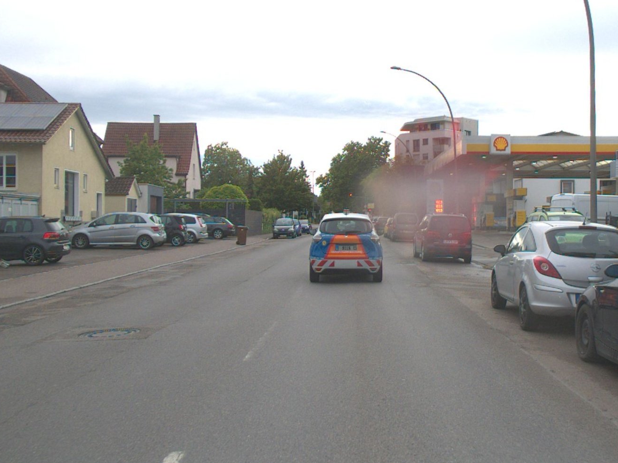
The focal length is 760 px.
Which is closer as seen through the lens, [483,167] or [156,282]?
[156,282]

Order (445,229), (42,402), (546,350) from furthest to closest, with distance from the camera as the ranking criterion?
(445,229) → (546,350) → (42,402)

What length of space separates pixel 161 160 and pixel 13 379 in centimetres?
5647

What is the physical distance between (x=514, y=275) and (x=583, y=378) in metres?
4.31

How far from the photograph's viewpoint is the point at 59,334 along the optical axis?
418 inches

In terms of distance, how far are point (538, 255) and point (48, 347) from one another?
634 cm

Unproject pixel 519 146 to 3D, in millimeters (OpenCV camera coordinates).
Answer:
(12864, -4987, 45709)

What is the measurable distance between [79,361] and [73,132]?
3126cm

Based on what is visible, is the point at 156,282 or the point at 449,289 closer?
the point at 449,289

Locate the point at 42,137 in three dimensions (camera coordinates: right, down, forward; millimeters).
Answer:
(-11446, -3883, 33839)

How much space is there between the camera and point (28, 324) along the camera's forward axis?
38.2 ft

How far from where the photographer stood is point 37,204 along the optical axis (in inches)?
1322

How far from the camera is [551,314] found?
10.1 metres

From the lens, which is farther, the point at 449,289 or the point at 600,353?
the point at 449,289

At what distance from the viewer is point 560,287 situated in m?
9.67

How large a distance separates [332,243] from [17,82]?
4729cm

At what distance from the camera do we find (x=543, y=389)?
21.4 feet

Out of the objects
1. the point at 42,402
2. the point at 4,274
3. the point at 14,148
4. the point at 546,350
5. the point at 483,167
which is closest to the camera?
the point at 42,402

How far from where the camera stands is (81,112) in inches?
1506

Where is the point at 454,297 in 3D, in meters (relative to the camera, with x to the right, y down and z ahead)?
(2.73, 1.19, 14.13)

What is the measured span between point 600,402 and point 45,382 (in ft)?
16.8

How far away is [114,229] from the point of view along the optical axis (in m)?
34.7

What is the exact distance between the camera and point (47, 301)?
15274mm
